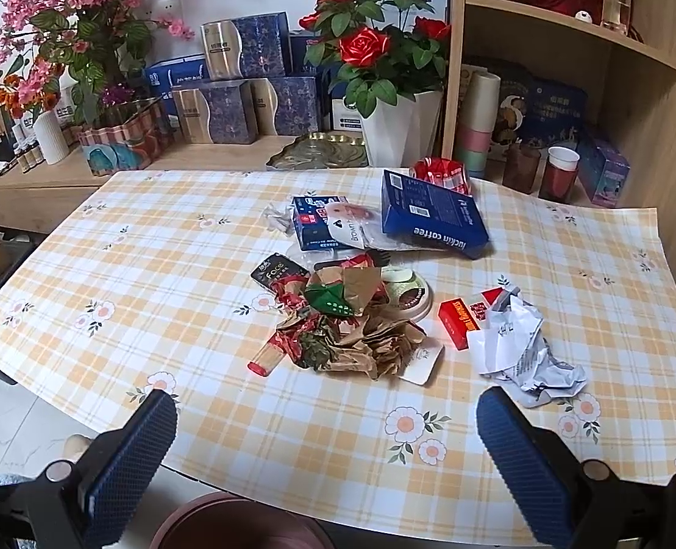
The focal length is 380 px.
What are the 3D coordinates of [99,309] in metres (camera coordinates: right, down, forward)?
(-0.347, 0.048, 0.465)

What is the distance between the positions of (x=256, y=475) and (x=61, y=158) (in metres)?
1.35

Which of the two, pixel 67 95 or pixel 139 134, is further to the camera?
pixel 67 95

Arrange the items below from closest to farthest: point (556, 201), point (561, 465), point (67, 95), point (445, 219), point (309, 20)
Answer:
point (561, 465), point (445, 219), point (309, 20), point (556, 201), point (67, 95)

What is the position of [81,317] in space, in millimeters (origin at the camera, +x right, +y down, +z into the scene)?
(-374, 60, 453)

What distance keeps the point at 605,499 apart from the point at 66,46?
49.82 inches

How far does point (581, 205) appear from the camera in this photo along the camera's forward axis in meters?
0.68

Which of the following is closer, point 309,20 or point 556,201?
point 309,20

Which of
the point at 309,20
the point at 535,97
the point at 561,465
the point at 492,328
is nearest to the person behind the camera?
the point at 561,465

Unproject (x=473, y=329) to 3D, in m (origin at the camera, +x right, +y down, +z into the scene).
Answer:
(0.151, 0.061, 0.396)

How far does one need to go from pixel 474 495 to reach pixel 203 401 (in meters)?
0.29

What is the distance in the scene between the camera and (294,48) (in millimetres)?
797

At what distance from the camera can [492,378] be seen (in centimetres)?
37.4

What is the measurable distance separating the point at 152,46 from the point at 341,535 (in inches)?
57.83

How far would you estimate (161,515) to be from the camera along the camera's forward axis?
661mm

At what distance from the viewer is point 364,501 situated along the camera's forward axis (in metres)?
0.29

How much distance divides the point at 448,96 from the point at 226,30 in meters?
0.56

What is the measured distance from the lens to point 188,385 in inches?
14.96

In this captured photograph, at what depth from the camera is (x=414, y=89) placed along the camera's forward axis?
1.956ft

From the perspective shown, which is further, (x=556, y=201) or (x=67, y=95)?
(x=67, y=95)

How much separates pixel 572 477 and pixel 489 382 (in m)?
0.34

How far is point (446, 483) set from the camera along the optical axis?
0.30 metres

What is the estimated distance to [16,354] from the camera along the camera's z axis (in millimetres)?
400
